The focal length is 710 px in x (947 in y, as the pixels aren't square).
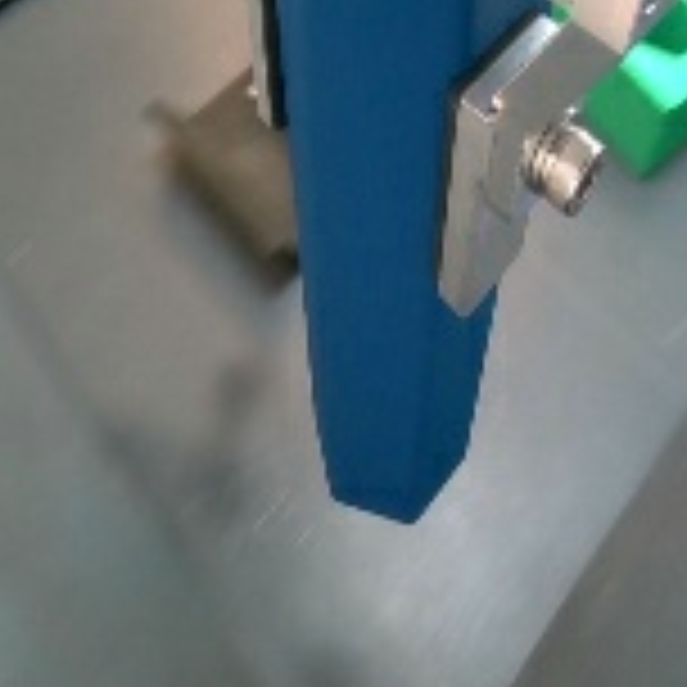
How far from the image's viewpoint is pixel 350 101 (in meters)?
0.118

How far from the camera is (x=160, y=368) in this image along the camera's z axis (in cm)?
40.9

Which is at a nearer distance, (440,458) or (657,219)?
(440,458)

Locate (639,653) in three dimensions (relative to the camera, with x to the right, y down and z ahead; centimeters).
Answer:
(12.7, 9.9, 30.4)

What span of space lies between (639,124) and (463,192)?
381mm

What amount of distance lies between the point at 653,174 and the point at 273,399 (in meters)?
0.277

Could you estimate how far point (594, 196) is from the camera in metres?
0.459

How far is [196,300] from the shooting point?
427 millimetres

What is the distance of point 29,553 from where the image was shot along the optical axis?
1.008ft

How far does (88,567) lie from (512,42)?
0.275 metres

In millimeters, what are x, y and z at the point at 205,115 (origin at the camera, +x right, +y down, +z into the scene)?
(-93, -117, 475)

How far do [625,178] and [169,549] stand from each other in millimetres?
336

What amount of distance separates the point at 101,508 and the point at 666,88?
373 millimetres

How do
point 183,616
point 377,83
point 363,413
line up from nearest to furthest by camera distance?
point 377,83 → point 363,413 → point 183,616

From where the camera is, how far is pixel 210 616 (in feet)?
1.120

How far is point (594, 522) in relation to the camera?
37.4cm

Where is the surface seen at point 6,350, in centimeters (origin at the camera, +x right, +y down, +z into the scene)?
(-18.4, 0.2, 38.5)

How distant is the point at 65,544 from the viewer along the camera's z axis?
0.321 meters

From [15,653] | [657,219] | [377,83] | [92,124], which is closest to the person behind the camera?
[377,83]

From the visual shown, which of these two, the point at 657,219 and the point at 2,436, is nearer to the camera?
the point at 2,436

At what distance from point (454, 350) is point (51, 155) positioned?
391 millimetres

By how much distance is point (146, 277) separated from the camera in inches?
17.06

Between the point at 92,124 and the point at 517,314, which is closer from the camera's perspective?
the point at 517,314
